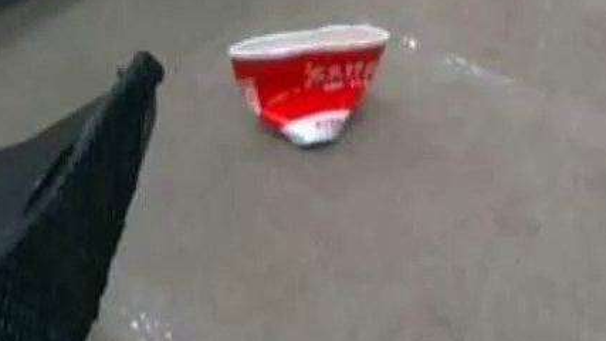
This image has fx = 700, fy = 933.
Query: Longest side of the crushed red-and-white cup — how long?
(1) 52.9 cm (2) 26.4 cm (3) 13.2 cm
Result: 3
